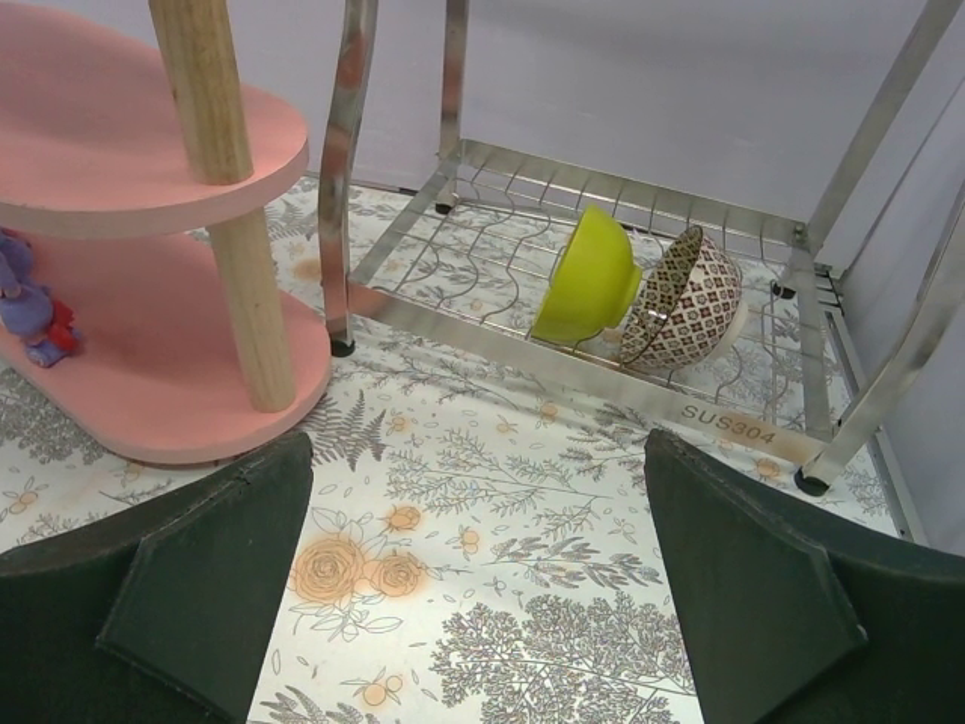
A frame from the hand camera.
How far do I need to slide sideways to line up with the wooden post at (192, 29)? Left 11.8 centimeters.
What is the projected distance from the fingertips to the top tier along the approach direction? 19.7 centimeters.
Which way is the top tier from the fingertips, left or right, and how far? Left 19.9 centimeters.
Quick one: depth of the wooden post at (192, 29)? 23.9 centimeters.
